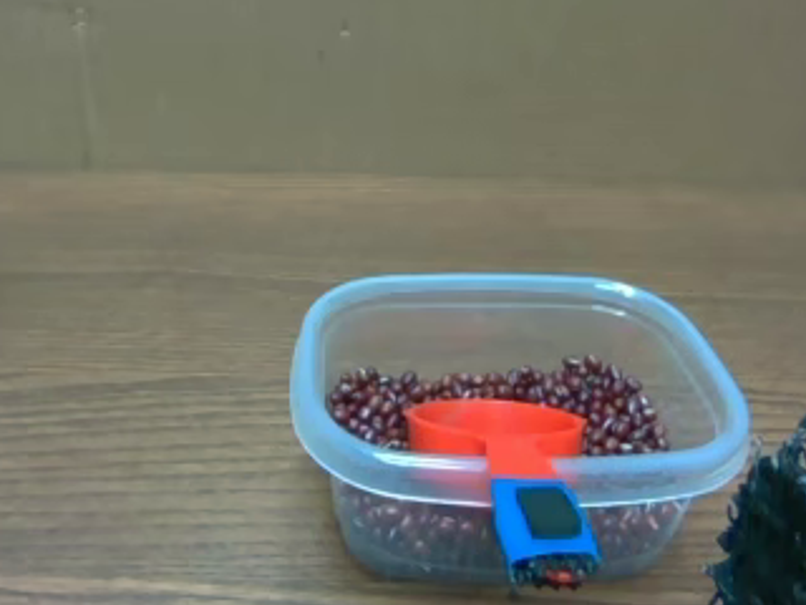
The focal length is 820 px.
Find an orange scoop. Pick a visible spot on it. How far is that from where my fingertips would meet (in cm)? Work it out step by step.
Where the fingertips would meet: pixel (341, 498), depth ≈ 9.5 cm
Orange scoop: pixel (520, 455), depth ≈ 25.9 cm
Forward = object depth - fingertip depth = 25.9 - 9.5 = 16.4 cm
Right of the fingertips ≈ 5.6 cm
Down from the fingertips ≈ 4.7 cm
Straight-line distance = √(forward² + right² + down²) = √(16.4² + 5.6² + 4.7²) = 18.0 cm
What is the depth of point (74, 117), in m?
0.61
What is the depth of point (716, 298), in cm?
48.2
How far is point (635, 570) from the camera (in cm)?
29.0
